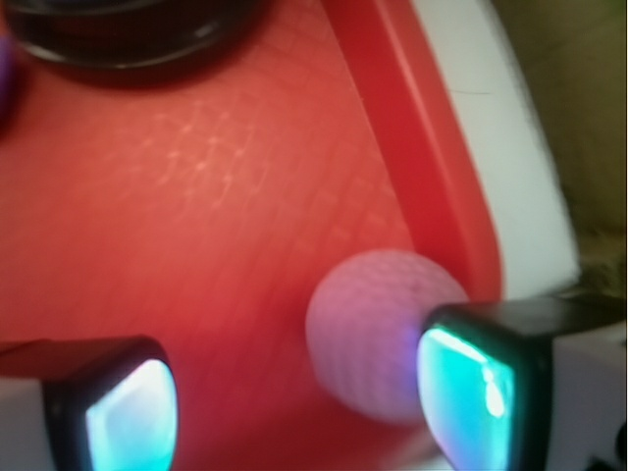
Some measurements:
What is the Euclidean distance between pixel (x=306, y=423) and pixel (x=75, y=34)? Use mm.
124 millimeters

Is the camera closer to pixel (x=143, y=303) than to pixel (x=75, y=34)? Answer yes or no.
No

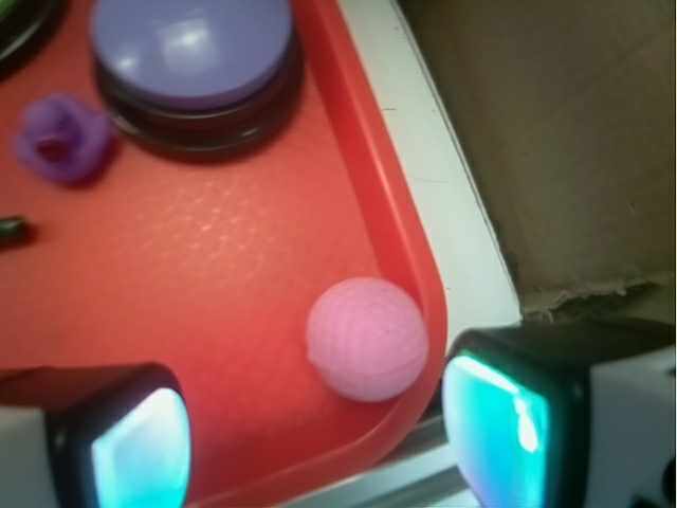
What is the Euclidean distance between pixel (x=490, y=41) and pixel (x=611, y=215)? Use mm.
88 millimeters

Is the camera closer to pixel (x=490, y=41) than to pixel (x=611, y=215)? Answer yes or no.
No

